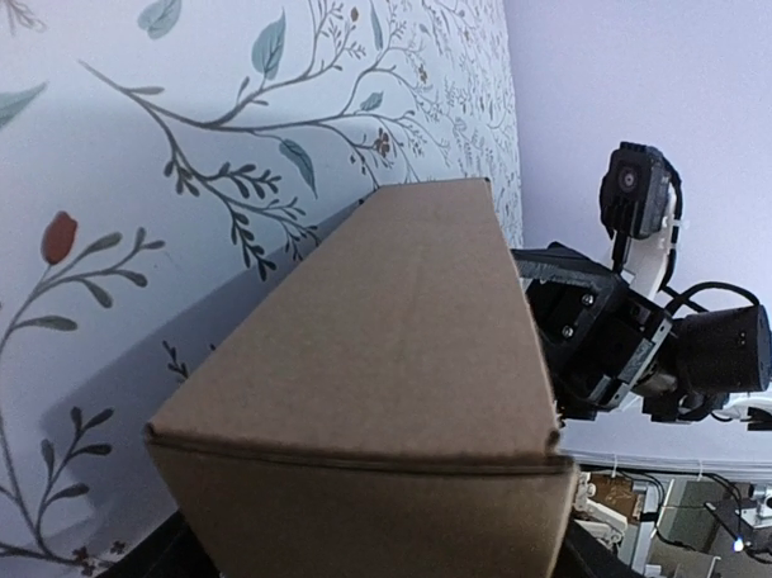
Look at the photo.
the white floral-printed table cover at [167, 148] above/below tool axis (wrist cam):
8 cm up
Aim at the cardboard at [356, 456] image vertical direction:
Up
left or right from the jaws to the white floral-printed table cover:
Left
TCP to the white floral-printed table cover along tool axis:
4 cm
